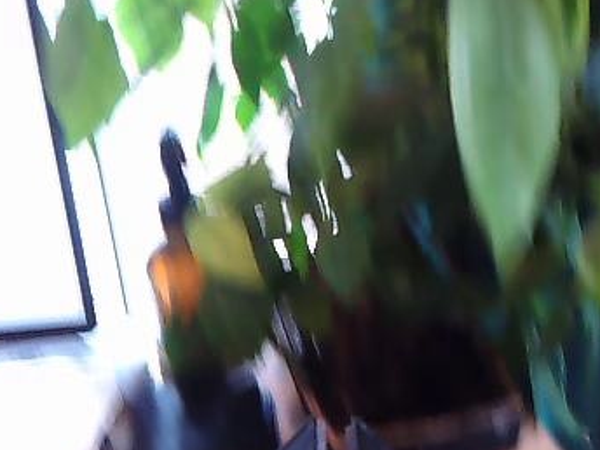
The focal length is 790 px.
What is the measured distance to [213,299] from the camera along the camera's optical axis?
43.2 cm

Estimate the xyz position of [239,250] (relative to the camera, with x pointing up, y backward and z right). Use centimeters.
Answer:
(-1.3, -41.3, -3.1)

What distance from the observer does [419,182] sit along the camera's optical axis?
1.285ft

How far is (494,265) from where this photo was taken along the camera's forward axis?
0.457 metres

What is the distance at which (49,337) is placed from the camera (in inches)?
17.09

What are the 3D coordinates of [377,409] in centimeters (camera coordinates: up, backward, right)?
(-11.2, -47.5, 4.7)

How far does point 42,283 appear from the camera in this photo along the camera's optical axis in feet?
1.388

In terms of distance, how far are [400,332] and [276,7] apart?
21.9 centimetres

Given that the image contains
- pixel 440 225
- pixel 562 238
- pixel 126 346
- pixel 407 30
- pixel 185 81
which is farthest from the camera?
pixel 126 346

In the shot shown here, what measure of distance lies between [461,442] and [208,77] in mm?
272

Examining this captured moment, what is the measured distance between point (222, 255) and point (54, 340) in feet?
0.350

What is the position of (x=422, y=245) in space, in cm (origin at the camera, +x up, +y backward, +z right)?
(-1.1, -42.9, 6.7)

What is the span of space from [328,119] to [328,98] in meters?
0.011

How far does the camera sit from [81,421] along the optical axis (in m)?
0.475

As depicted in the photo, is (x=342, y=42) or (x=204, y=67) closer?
(x=342, y=42)

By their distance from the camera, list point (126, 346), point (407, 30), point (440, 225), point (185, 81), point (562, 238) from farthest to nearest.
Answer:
point (126, 346), point (185, 81), point (562, 238), point (440, 225), point (407, 30)

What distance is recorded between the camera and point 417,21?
387 mm

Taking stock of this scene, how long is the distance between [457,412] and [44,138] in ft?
0.912

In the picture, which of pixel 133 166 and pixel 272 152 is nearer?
pixel 272 152

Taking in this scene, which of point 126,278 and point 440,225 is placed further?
point 126,278

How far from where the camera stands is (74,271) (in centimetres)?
42.3

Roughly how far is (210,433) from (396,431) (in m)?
0.118

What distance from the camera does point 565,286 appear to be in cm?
48.3
